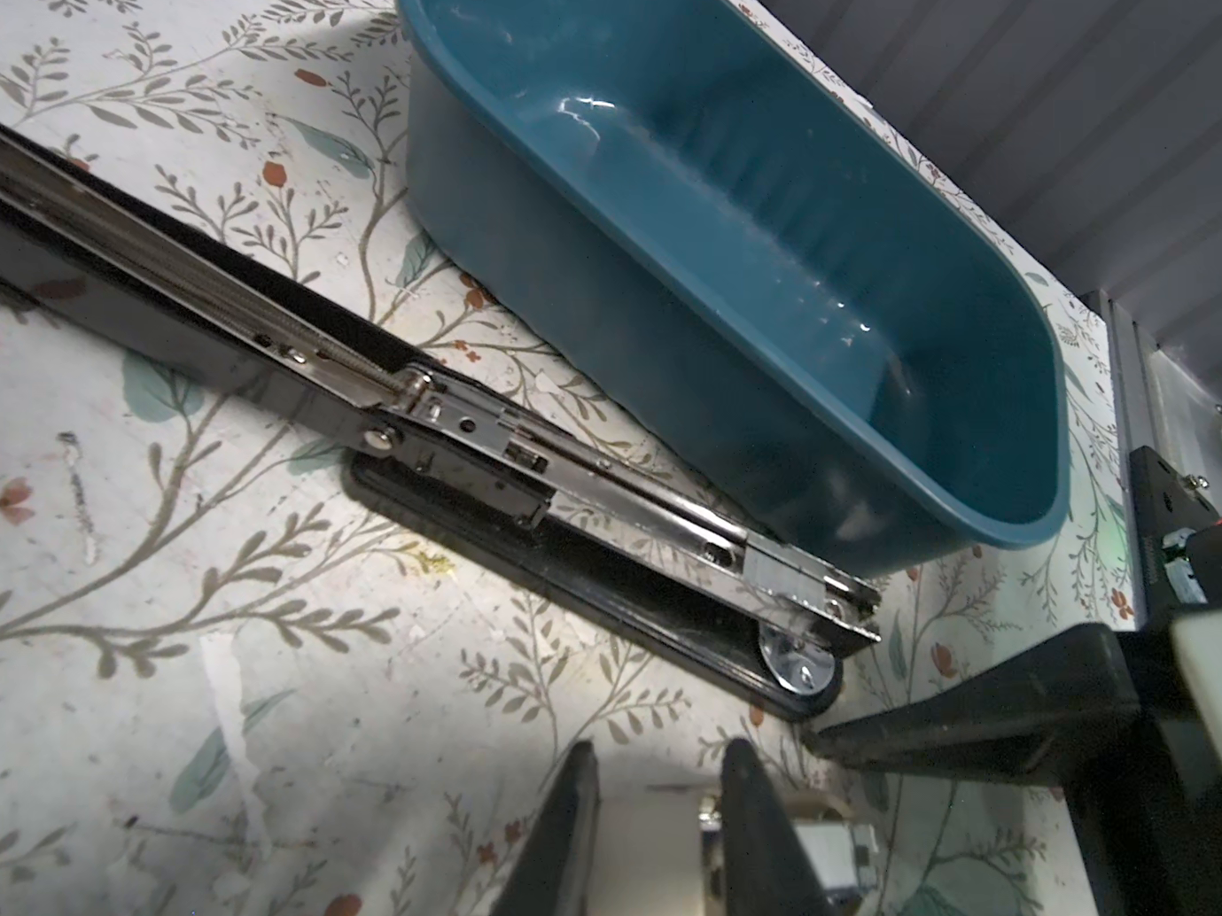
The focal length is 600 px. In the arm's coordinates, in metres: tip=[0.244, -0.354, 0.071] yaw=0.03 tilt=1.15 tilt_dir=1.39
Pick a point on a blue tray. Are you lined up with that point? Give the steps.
Blue tray: pixel (649, 180)
Where the gripper would land if lowered vertically: (543, 819)
Error right in the image ~ 0.021 m
Error up in the image ~ 0.234 m
Image right, in the arm's axes = (cos(yaw), sin(yaw)) = (cos(0.03), sin(0.03)) = (1.000, 0.030)
Image up, in the arm's axes = (-sin(yaw), cos(yaw)) = (-0.030, 1.000)
Move = error right * image right + error up * image up = 0.021 * (1.000, 0.030) + 0.234 * (-0.030, 1.000) = (0.014, 0.235) m
Target = tip + move = (0.244, -0.354) + (0.014, 0.235) = (0.258, -0.119) m
Length of the move = sqrt(0.014**2 + 0.235**2) = 0.235 m
Lined up (within 0.02 m)? 0.235 >= 0.02, so no
